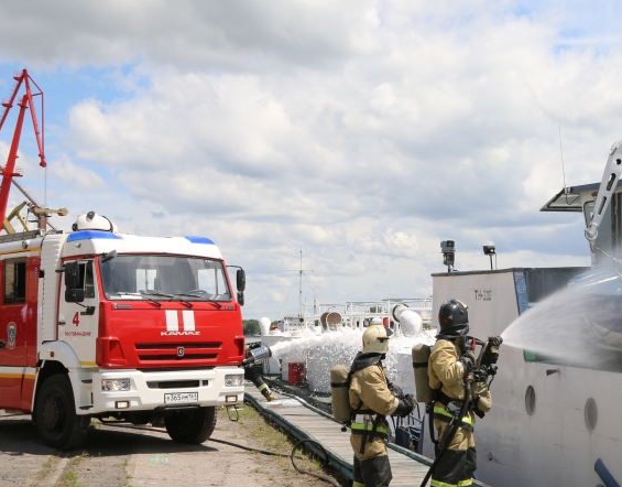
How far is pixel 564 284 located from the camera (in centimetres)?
1210

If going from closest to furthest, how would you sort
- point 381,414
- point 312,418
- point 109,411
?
point 381,414
point 109,411
point 312,418

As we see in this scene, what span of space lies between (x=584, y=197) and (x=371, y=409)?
742 cm

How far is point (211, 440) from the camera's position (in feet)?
45.9

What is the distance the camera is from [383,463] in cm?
758

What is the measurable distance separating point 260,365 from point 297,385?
1.90 m

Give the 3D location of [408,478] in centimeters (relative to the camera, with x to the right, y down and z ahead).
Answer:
(115, 277, 972)

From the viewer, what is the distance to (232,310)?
1249 centimetres

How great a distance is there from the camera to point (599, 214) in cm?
1216

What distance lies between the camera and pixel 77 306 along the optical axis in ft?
38.4

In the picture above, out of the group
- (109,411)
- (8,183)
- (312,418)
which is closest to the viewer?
(109,411)

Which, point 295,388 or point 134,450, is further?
point 295,388

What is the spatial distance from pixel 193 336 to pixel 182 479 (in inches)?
87.0

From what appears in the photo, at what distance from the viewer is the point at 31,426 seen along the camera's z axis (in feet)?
50.6

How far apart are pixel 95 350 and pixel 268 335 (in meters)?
24.1

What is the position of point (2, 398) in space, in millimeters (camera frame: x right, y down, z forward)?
(-4822, 2423, 13064)

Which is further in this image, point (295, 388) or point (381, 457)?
point (295, 388)

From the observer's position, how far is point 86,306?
11469 mm

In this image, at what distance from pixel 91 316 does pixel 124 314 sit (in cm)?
46

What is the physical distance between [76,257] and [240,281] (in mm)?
2475

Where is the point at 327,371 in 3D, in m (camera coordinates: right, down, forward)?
(0.55, 4.28, 27.63)

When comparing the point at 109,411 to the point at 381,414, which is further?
the point at 109,411

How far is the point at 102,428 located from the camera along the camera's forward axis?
1553 centimetres
